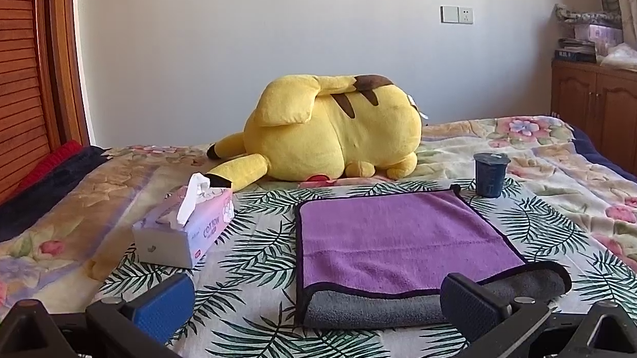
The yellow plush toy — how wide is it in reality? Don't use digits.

Two hundred five millimetres

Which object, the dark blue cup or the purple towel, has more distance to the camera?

The dark blue cup

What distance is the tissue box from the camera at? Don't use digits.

Four hundred twenty-two millimetres

